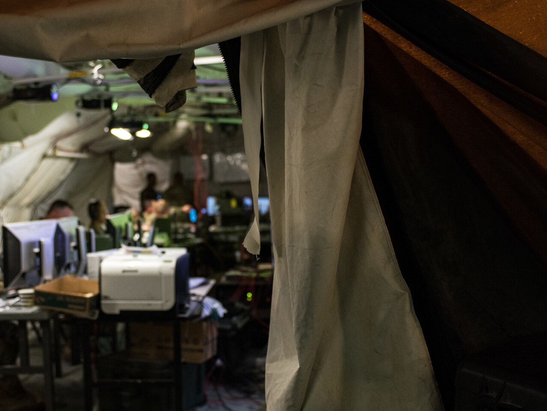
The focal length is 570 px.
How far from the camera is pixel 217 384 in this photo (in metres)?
5.12

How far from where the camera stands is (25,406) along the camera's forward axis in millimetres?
4257

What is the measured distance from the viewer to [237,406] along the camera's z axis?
461 cm

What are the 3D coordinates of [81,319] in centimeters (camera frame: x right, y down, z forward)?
(-132, 78, 382)

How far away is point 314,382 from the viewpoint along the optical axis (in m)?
1.60

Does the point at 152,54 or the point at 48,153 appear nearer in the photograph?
the point at 152,54

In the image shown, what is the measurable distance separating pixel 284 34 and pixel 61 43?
0.61 metres

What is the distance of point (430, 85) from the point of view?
5.72 ft

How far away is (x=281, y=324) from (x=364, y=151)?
560mm

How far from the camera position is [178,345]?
385 cm

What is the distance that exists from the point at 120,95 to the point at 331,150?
7.18m

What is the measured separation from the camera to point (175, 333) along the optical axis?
12.6 ft

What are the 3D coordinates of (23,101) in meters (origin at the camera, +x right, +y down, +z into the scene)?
(-2.94, -1.22, 6.49)

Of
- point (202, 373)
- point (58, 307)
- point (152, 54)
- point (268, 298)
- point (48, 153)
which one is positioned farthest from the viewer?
point (48, 153)

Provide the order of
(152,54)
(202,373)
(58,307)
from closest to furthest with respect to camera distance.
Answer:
(152,54) < (58,307) < (202,373)

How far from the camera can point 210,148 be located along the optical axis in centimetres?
1342

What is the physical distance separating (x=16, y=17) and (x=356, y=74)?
88cm

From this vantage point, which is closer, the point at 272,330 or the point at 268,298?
the point at 272,330

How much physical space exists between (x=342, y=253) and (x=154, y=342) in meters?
2.90

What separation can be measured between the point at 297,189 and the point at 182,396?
3094 mm

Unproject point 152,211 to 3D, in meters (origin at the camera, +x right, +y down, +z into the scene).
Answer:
(-2.02, 0.11, 9.42)

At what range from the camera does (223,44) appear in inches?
70.1
